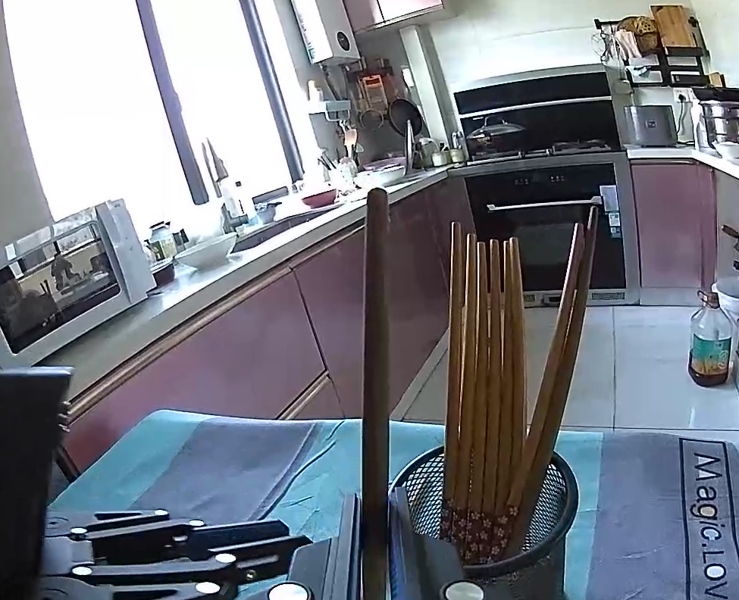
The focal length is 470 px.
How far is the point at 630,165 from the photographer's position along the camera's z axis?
6.134ft

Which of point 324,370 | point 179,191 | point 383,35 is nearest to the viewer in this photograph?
point 324,370

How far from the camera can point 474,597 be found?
0.228 feet

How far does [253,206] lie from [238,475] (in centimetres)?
150.6

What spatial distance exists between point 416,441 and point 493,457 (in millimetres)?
174

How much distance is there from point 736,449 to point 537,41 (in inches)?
106.84

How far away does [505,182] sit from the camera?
220.6 centimetres

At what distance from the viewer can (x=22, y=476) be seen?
110mm

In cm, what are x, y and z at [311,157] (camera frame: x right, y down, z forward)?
(-29.6, -76.0, 236.4)

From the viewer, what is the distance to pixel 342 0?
7.828 feet

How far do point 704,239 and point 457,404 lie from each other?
2224 millimetres

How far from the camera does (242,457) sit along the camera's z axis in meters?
0.428

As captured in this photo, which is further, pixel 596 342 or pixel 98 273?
pixel 596 342

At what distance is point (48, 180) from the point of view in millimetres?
1204

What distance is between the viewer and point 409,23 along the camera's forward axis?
2.444m

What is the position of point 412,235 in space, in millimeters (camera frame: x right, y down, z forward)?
(177, -272, 1927)

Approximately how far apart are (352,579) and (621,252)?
235.0 cm

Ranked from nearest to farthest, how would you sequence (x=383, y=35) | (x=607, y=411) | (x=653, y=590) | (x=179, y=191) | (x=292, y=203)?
(x=653, y=590), (x=607, y=411), (x=179, y=191), (x=292, y=203), (x=383, y=35)

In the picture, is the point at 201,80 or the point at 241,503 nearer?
the point at 241,503

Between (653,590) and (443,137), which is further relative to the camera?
(443,137)

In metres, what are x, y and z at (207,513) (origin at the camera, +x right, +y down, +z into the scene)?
(-0.145, 0.183, 0.361)

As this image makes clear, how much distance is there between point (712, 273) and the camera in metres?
1.752

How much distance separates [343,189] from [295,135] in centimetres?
49.1
